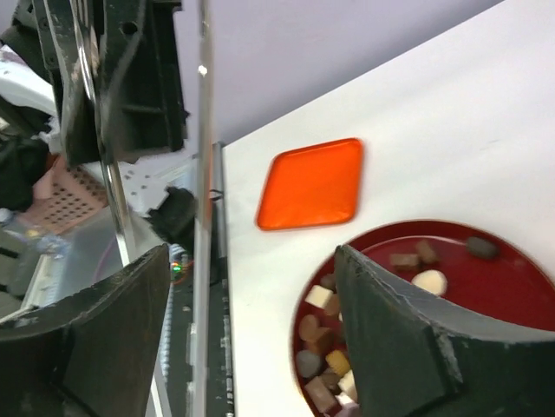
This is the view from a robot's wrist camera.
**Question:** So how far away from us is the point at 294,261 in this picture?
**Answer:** ~596 millimetres.

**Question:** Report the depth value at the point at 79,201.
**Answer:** ~942 millimetres.

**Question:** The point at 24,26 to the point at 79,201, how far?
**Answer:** ~771 millimetres.

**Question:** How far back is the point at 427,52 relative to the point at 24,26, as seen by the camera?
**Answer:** ~502 millimetres.

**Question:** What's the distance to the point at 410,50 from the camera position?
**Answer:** ~789 millimetres.

